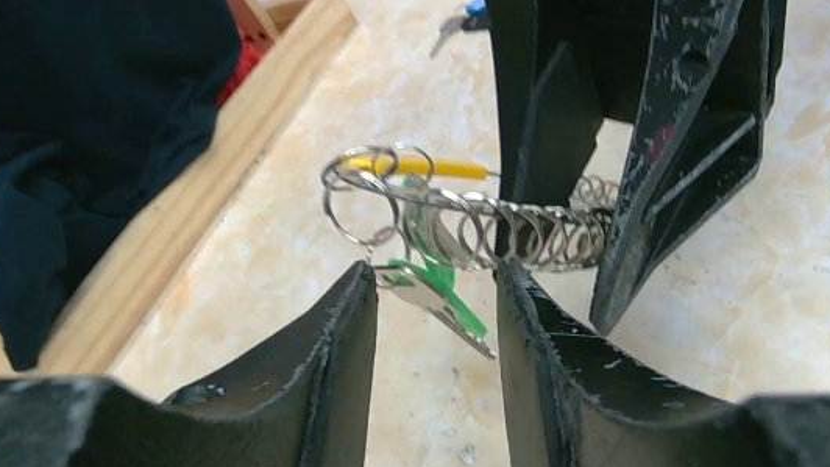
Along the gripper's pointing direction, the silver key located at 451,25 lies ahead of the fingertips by 39.5 cm.
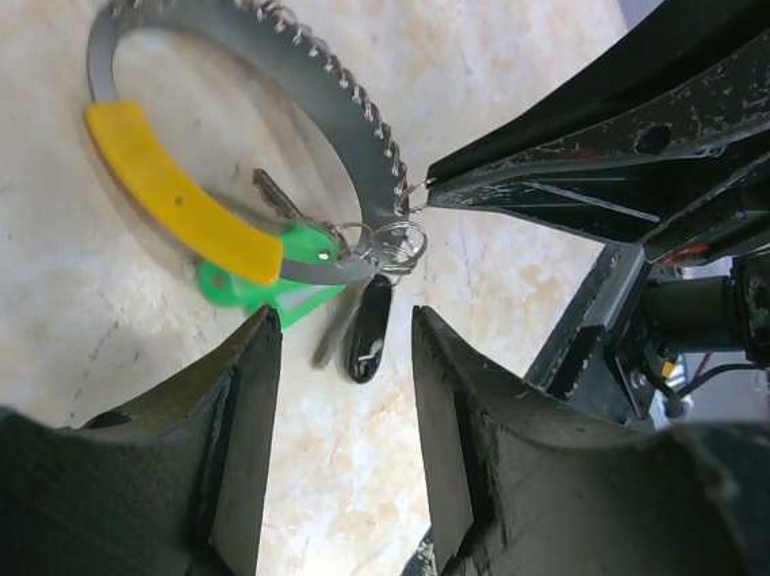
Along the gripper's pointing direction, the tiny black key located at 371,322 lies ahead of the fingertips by 4.2 cm.
